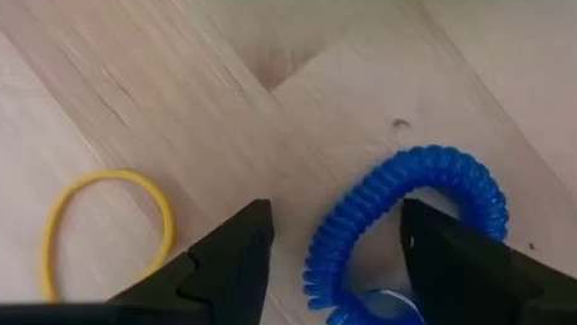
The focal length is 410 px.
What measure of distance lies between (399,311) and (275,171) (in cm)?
4.8

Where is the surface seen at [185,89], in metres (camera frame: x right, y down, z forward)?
(-0.026, -0.018, 0.102)

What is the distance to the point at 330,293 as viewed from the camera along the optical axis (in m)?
0.098

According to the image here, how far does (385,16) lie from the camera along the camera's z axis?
0.330 ft

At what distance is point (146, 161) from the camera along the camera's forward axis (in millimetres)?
103

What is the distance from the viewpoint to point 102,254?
104 millimetres

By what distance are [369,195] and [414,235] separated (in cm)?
1.4

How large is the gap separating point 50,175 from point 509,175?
0.115m

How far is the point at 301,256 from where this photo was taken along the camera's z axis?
103 mm

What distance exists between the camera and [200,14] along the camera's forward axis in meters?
0.101

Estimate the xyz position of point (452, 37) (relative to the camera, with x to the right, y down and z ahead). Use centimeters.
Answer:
(4.1, -3.2, 10.1)

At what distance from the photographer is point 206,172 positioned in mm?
103

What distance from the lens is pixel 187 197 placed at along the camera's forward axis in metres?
0.103

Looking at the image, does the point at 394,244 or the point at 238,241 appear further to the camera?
the point at 394,244

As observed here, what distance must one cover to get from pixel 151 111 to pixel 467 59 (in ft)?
0.264

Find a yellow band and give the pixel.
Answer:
(107, 227)

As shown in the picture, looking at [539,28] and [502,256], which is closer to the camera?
[502,256]
